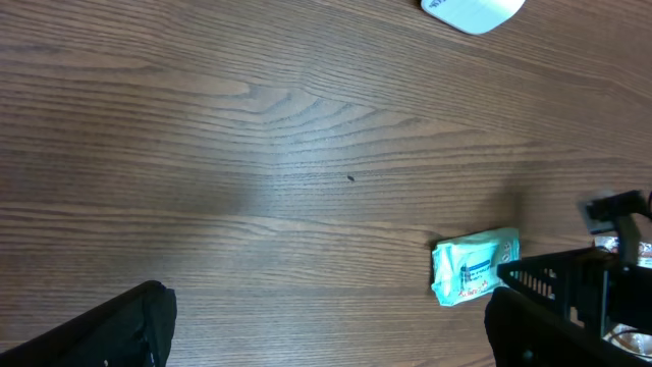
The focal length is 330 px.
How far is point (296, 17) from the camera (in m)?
0.31
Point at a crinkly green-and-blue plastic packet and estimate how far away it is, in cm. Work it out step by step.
Position in the image: (470, 255)
Edges: (470, 236), (482, 294)
Span in pixels = sqrt((482 - 470)**2 + (294 - 236)**2) = 59 px
Physical span ~ 7.4 cm
Depth = focal length * physical span / span in pixels = 330 * 7.4 / 59 = 41.4 cm
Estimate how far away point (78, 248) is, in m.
0.27
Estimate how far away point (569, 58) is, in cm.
43.0
